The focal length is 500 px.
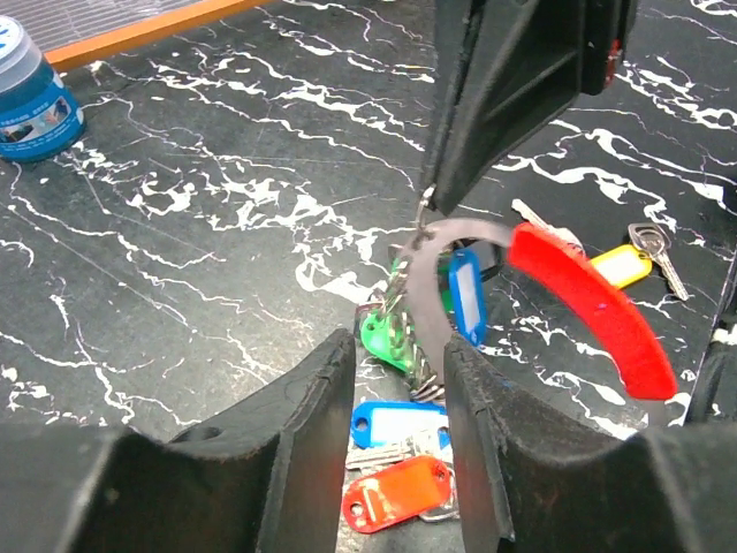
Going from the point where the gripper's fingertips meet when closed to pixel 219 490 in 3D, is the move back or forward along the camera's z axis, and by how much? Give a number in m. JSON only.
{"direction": "back", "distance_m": 0.101}

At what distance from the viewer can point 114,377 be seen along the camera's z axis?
0.265m

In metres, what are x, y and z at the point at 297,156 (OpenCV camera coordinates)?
(-0.048, -0.083, 0.348)

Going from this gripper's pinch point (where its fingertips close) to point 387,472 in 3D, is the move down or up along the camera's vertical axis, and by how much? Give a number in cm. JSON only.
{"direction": "down", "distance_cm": 6.6}

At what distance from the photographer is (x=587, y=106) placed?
13.96 inches

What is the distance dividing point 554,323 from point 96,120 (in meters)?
0.358

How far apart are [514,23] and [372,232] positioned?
0.533 feet

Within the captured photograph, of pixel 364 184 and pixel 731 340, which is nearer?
pixel 731 340

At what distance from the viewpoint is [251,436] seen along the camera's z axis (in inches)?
2.86

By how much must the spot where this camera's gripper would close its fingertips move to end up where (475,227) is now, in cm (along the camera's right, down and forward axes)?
(3.3, -3.8, 4.4)

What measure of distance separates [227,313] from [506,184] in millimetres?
188

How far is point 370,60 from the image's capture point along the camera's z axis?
40.5 centimetres

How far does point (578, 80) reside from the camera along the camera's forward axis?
196 millimetres

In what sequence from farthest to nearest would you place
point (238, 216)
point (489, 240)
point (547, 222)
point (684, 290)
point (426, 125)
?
point (426, 125)
point (238, 216)
point (547, 222)
point (684, 290)
point (489, 240)

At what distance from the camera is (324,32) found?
1.422 ft

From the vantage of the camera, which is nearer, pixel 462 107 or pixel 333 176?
pixel 462 107

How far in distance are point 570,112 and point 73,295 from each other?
34.7 cm

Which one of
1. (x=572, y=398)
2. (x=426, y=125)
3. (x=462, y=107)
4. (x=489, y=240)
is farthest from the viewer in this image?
(x=426, y=125)

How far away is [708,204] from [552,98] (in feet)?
0.559

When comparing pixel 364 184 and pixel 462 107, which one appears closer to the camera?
pixel 462 107

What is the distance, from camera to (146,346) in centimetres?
27.3

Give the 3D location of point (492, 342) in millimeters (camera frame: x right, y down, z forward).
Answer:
(65, 35, 256)

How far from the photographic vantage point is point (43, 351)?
10.92 inches

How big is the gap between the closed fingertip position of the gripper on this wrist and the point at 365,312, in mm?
122

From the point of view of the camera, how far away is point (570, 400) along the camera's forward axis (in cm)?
23.5

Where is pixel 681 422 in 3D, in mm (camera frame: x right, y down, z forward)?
(149, 69, 224)

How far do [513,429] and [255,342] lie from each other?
212mm
